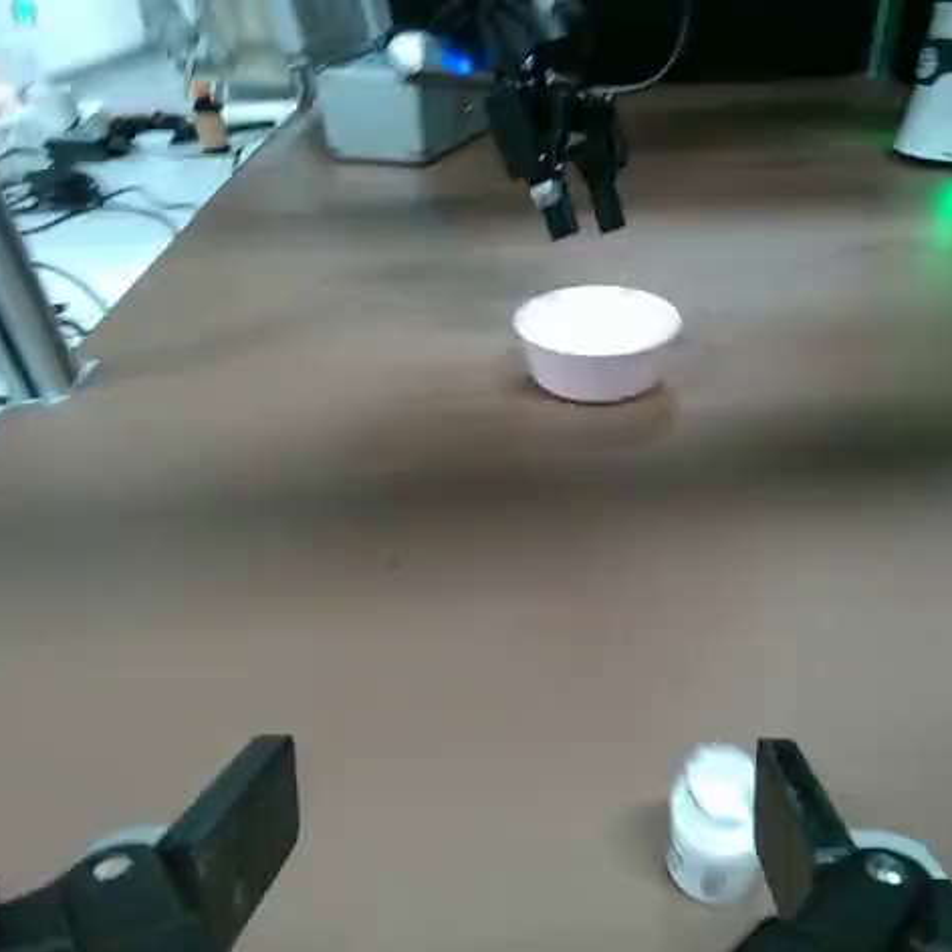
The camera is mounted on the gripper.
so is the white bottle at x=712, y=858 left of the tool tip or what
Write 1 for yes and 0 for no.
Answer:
0
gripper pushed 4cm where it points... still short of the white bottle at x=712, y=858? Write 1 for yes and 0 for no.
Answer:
1
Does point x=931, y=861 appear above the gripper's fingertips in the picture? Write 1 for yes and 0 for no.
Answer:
0
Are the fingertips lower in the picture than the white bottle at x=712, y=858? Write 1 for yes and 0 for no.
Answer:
0
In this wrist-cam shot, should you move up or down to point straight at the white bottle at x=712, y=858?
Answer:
down
